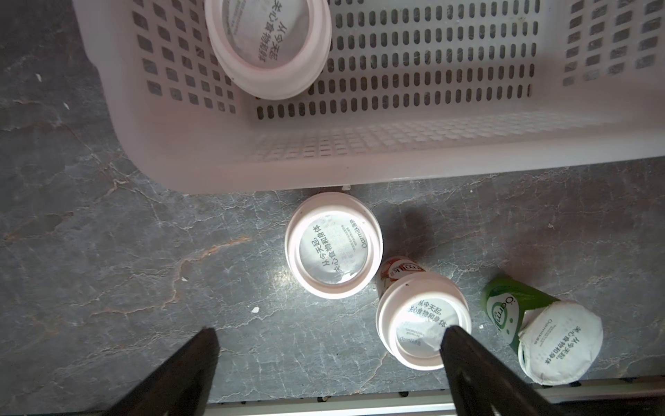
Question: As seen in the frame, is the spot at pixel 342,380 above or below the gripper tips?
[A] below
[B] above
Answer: [A] below

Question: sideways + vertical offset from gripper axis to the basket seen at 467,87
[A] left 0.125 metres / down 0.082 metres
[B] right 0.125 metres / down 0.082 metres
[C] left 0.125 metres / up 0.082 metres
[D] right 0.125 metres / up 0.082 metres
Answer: [D] right 0.125 metres / up 0.082 metres

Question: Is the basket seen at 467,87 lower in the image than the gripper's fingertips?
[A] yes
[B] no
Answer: [B] no

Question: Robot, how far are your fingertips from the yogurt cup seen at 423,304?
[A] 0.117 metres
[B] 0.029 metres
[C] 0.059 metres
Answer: [A] 0.117 metres

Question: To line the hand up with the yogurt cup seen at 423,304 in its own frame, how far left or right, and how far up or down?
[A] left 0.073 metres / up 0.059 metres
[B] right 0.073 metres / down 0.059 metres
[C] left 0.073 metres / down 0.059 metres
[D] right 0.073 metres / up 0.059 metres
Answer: [B] right 0.073 metres / down 0.059 metres

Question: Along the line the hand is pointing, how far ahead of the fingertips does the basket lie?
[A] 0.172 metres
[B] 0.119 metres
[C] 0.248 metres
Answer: [A] 0.172 metres

